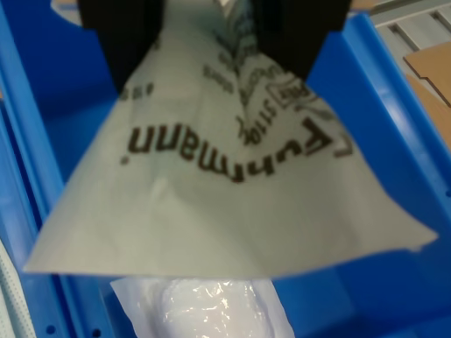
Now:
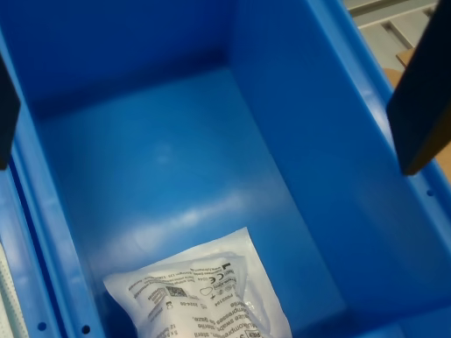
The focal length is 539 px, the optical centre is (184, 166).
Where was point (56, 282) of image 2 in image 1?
[65, 284]
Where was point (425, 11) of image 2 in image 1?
[431, 14]
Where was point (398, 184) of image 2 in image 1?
[415, 185]
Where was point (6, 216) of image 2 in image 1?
[13, 216]
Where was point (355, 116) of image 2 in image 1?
[370, 116]
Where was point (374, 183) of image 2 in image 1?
[389, 184]
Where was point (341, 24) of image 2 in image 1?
[355, 22]
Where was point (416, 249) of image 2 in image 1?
[433, 251]
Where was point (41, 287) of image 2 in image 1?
[50, 289]
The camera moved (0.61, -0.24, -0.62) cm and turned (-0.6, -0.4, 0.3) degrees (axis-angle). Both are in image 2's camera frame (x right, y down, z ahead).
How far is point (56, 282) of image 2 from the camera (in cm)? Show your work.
Match in image 1: (65, 284)
Lens distortion: small
Corrected for the turn = (65, 284) rotated by (0.6, 0.4, -0.3) degrees = (70, 279)
Shift in x = 70 - 56 = 14 px
Pixels from centre = 70 - 184 = -114 px
Depth = (focal length * move right - pixels from centre * move ahead) / shift = (539 * 0.61 - (-114) * (-0.62)) / 14 = (328.79 - 70.68) / 14 = 258.11 / 14 = 18.4 cm
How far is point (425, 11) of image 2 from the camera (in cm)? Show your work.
Match in image 1: (431, 14)
Lens distortion: small
Corrected for the turn = (431, 14) rotated by (0.6, 0.4, -0.3) degrees = (436, 6)
Shift in x = 436 - 425 = 11 px
Pixels from centre = 436 - 184 = 252 px
Depth = (focal length * move right - pixels from centre * move ahead) / shift = (539 * 0.61 - 252 * (-0.62)) / 11 = (328.79 - (-156.24)) / 11 = 485.03 / 11 = 44.1 cm
